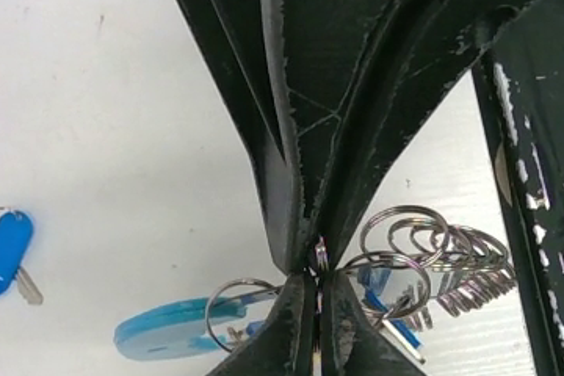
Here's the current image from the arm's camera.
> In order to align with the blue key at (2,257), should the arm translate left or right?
Left, I think.
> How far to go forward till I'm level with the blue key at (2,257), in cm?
10.6 centimetres.
